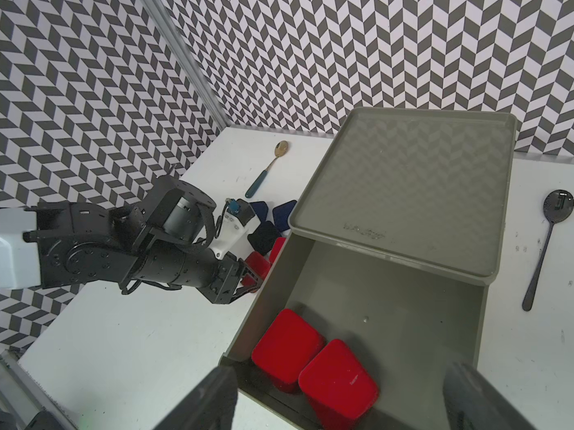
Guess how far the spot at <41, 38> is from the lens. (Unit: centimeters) 57
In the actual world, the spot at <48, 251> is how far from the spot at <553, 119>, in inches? 27
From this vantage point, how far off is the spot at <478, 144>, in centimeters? 26
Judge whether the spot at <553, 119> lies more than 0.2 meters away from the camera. yes
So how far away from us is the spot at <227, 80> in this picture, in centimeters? 75
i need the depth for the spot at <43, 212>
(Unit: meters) 0.31
